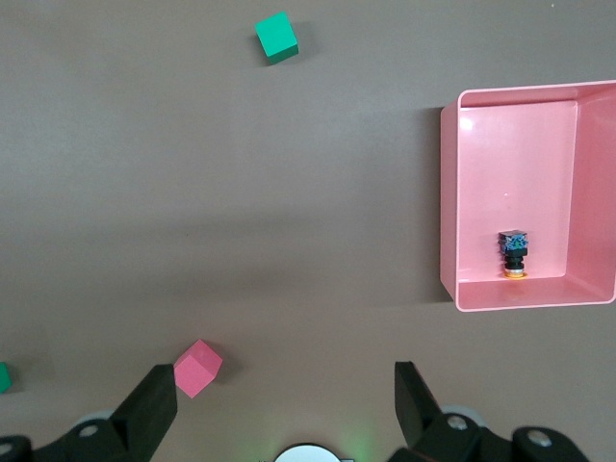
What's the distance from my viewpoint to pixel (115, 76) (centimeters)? Estimated at 59.8 cm.
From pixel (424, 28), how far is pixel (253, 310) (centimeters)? I'd say 54.8 cm.
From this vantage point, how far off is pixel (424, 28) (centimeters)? 57.8 cm.
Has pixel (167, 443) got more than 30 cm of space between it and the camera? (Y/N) Y.
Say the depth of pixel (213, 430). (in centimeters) Looks like 72.4 cm.
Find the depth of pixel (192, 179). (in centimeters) It's 63.0 cm away.
